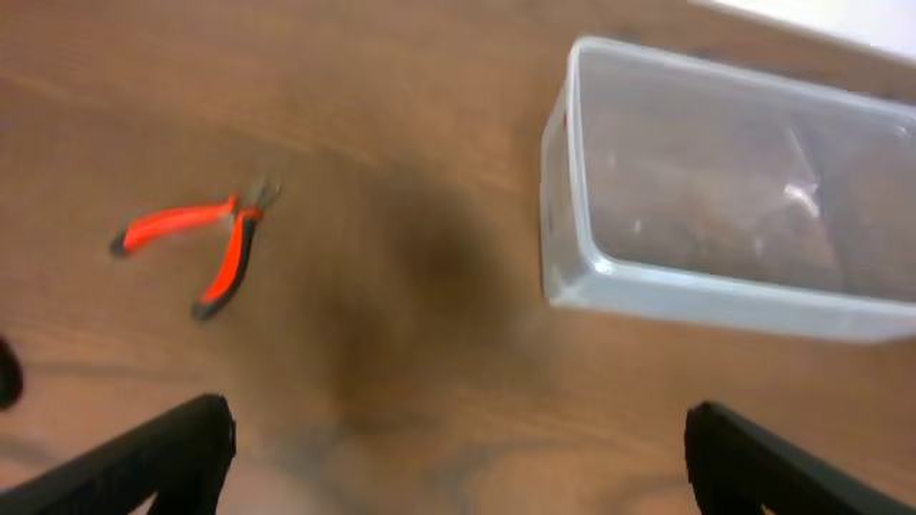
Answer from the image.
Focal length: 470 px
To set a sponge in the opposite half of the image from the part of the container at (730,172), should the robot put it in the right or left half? Left
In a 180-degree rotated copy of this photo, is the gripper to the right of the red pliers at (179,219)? No
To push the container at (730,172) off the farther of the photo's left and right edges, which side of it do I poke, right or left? Right
